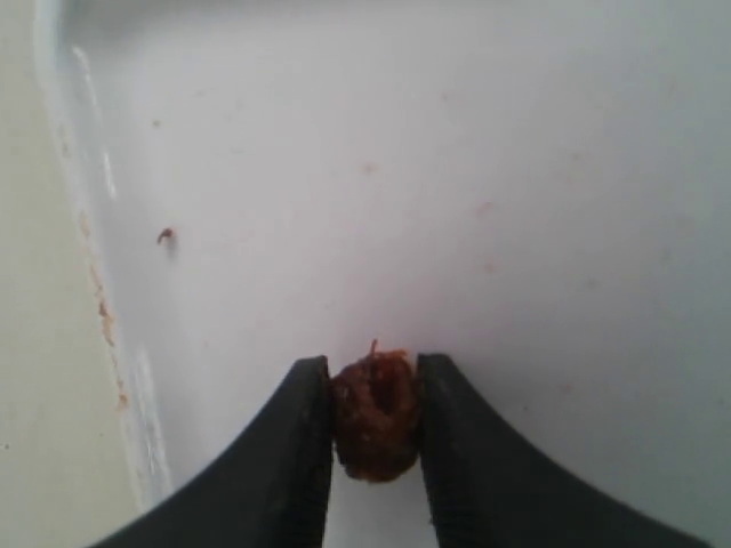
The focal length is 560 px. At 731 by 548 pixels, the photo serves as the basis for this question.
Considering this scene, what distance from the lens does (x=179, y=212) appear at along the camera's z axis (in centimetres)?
13.7

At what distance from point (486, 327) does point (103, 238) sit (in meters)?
0.094

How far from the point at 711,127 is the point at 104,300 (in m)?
0.143

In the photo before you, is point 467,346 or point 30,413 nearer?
point 467,346

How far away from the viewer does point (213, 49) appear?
0.123 meters

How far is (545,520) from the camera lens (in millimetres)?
62

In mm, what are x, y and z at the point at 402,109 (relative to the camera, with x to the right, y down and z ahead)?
(8, -28, 112)

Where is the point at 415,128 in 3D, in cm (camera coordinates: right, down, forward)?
(1.0, -2.4, 11.3)

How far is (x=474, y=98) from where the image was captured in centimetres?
10.7

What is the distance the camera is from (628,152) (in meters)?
0.101

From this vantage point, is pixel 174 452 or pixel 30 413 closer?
pixel 174 452

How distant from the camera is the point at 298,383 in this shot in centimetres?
10.3

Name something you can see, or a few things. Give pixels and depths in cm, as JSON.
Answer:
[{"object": "flat white rectangular tray", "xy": [480, 171], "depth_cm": 11.1}]

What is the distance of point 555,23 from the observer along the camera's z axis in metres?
0.100

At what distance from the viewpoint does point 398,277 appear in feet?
0.403

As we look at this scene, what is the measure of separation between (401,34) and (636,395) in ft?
0.278

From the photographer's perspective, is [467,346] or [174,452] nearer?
[467,346]

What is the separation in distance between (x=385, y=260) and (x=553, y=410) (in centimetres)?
4.7
